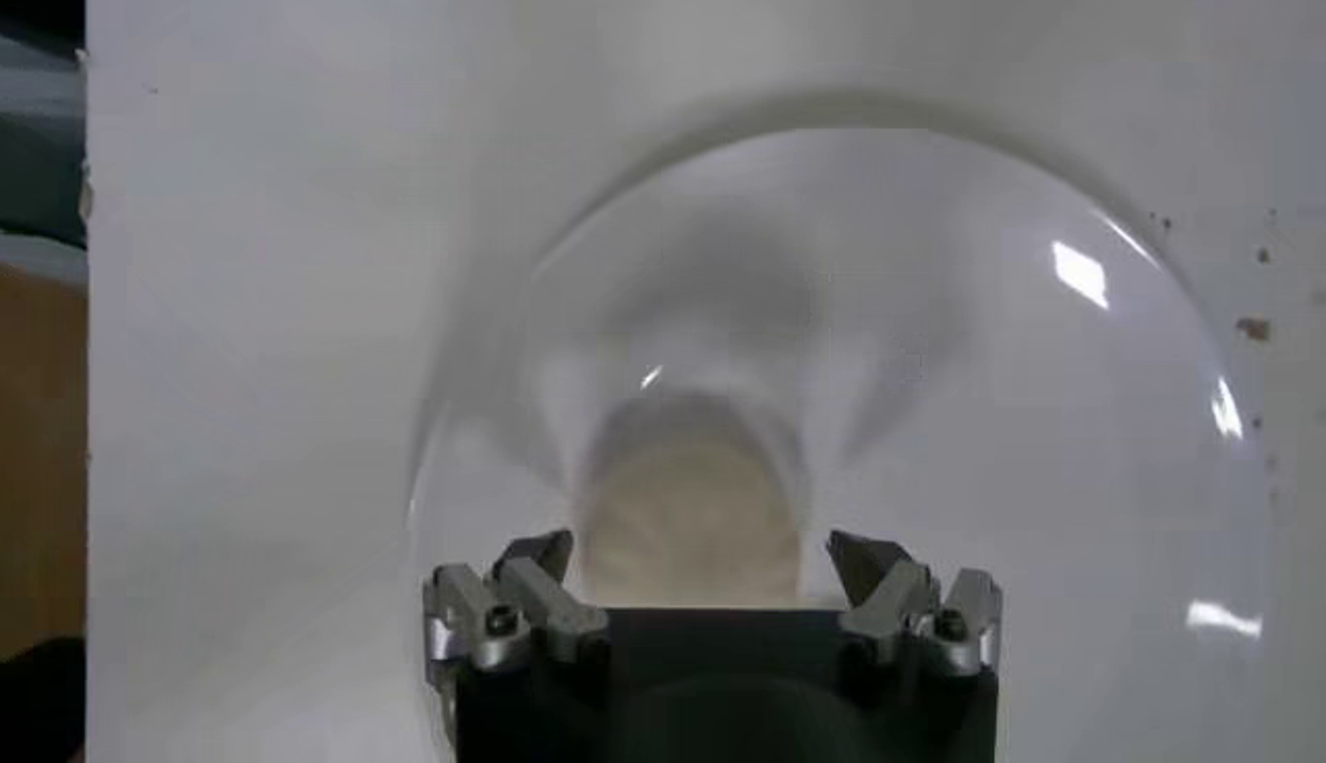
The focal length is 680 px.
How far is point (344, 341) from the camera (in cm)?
24.4
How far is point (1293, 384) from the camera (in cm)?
27.2
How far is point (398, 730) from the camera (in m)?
0.253
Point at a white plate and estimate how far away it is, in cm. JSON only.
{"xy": [867, 278], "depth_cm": 24.8}
